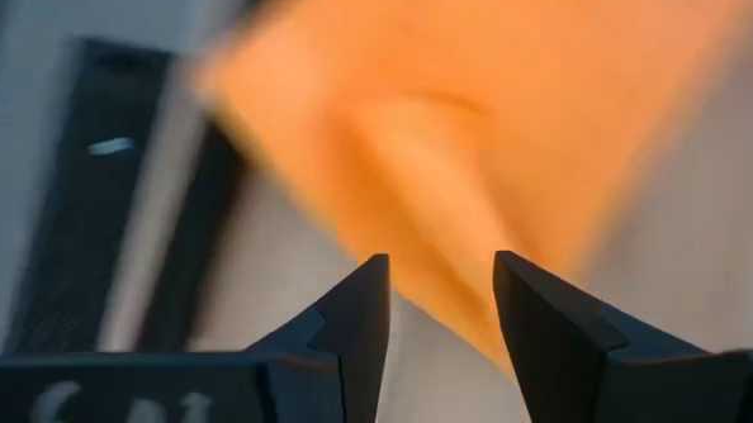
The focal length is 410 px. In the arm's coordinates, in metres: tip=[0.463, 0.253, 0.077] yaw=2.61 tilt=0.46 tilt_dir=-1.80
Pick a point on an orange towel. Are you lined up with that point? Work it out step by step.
Orange towel: pixel (453, 95)
Spot straight below the gripper: (450, 257)
Error right in the image ≈ 0.003 m
Error up in the image ≈ 0.066 m
Image right, in the arm's axes = (cos(yaw), sin(yaw)) = (cos(2.61), sin(2.61)) = (-0.862, 0.507)
Image up, in the arm's axes = (-sin(yaw), cos(yaw)) = (-0.507, -0.862)
Move = error right * image right + error up * image up = 0.003 * (-0.862, 0.507) + 0.066 * (-0.507, -0.862) = (-0.036, -0.055) m
Goal = tip + move = (0.463, 0.253) + (-0.036, -0.055) = (0.427, 0.198) m
Length of the move = sqrt((-0.036)^2 + (-0.055)^2) = 0.066 m
Lined up (within 0.02 m)? 0.066 >= 0.02, so no
